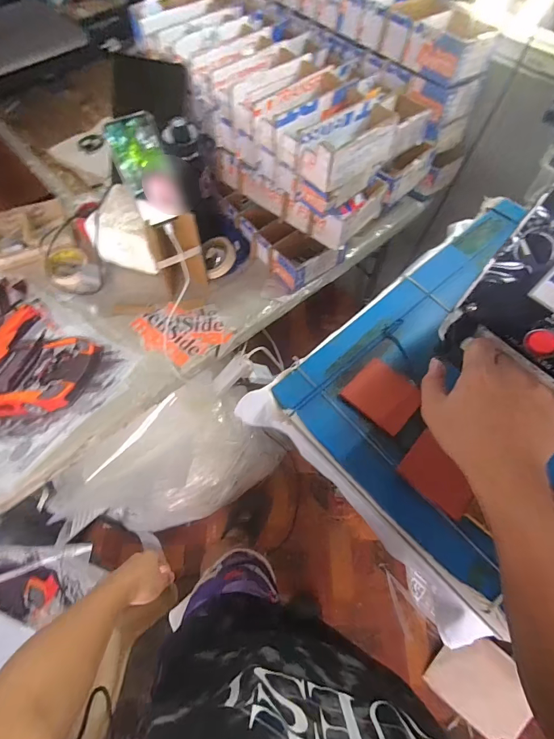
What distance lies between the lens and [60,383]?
0.765 metres

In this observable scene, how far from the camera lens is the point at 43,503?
33.71 inches

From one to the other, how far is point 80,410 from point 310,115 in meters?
0.679

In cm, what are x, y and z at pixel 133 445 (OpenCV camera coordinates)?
(-36.3, 19.2, 96.1)

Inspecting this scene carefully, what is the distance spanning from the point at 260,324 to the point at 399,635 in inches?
42.86

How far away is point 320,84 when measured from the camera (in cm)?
71.8

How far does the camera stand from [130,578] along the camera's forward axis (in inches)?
20.57

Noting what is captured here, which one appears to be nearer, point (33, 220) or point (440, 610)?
point (440, 610)

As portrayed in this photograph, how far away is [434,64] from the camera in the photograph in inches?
30.30

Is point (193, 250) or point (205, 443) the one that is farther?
point (205, 443)

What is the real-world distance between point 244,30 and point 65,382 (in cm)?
80.6

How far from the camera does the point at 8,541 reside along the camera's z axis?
1.333m

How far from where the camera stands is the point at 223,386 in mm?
906

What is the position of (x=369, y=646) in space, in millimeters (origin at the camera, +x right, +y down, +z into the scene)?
(291, 872, 1203)

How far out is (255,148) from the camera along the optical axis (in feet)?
2.395

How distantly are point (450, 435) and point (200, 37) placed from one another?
90.9 cm

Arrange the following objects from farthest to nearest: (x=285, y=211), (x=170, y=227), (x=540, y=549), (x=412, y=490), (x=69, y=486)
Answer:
(x=69, y=486), (x=285, y=211), (x=170, y=227), (x=412, y=490), (x=540, y=549)

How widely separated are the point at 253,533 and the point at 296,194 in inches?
42.91

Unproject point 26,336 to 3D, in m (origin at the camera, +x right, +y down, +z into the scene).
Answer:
(-0.538, -0.070, 0.819)

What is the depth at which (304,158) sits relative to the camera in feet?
2.061

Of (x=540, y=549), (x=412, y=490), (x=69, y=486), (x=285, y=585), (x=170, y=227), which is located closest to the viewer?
(x=540, y=549)

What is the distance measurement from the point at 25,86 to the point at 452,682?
2.321 meters

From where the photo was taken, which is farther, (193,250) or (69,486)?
(69,486)
